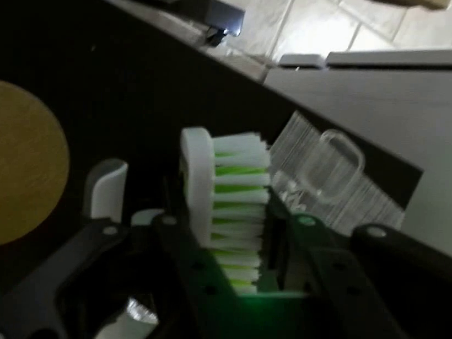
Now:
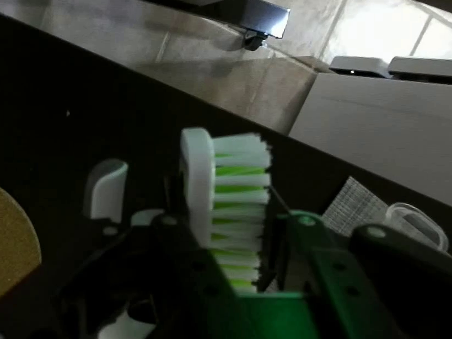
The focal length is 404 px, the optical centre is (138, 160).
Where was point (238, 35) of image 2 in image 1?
[201, 33]
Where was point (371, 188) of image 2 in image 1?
[311, 120]
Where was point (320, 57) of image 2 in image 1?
[271, 55]
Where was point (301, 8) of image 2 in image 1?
[254, 12]
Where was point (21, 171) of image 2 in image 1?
[56, 90]
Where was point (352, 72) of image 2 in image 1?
[297, 67]
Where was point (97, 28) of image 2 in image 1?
hidden
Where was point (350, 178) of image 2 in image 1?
[296, 111]
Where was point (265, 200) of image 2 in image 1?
on the gripper
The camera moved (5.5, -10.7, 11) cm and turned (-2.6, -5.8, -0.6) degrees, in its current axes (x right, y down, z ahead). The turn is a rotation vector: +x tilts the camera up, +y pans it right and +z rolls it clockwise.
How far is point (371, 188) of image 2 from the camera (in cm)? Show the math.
Match in image 1: (311, 120)
Lens distortion: small
With the camera's turn undone = (311, 120) rotated by (2.6, 5.8, 0.6) degrees = (363, 101)
Disparity in y = 101 - 188 = -87 px
Pixels from centre = 101 - 160 = -59 px
Depth = (focal length × move down - pixels from centre × move ahead) / disparity = (404 × (-10.7) - (-59) × 11) / (-87) = (-4322.8 - (-649)) / (-87) = -3673.8 / (-87) = 42.2 cm
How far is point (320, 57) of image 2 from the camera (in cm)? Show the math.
Match in image 1: (271, 55)
Lens distortion: small
With the camera's turn undone = (271, 55) rotated by (2.6, 5.8, 0.6) degrees = (321, 32)
Disparity in y = 32 - 57 = -25 px
Pixels from centre = 32 - 160 = -128 px
Depth = (focal length × move down - pixels from centre × move ahead) / disparity = (404 × (-10.7) - (-128) × 11) / (-25) = (-4322.8 - (-1408)) / (-25) = -2914.8 / (-25) = 116.6 cm
